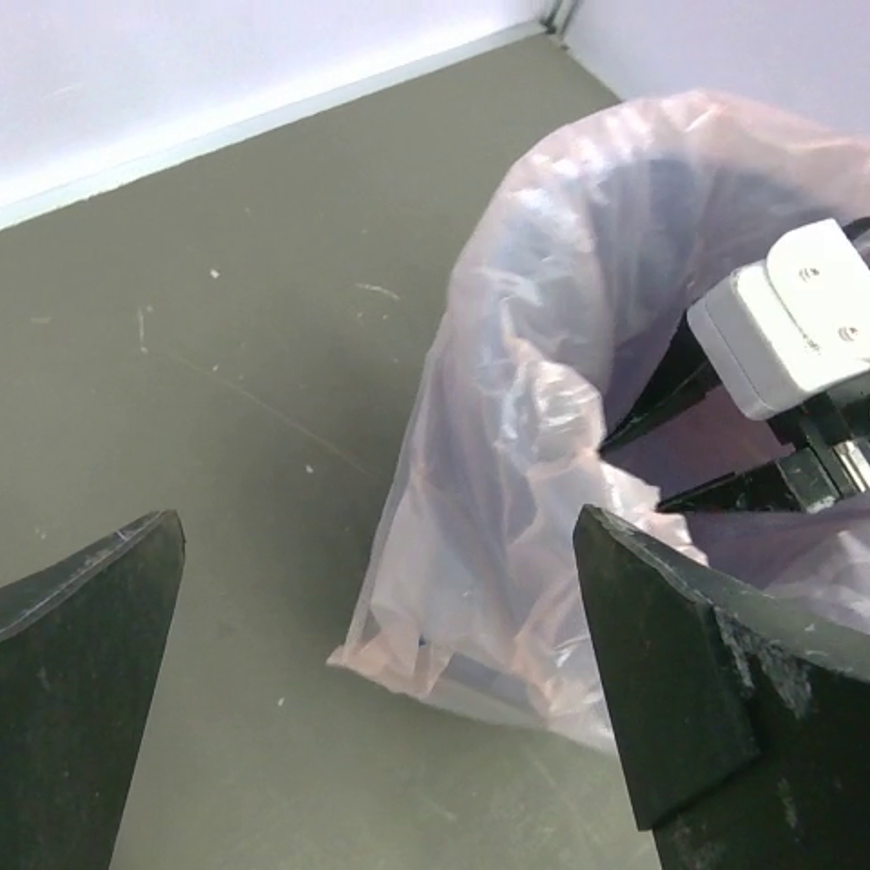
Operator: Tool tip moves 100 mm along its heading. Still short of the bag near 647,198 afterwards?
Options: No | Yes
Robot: Yes
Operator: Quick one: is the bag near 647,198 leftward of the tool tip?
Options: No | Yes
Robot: No
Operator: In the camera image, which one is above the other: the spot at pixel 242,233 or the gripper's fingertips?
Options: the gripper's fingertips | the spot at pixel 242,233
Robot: the spot at pixel 242,233
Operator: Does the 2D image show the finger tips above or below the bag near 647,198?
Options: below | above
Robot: below
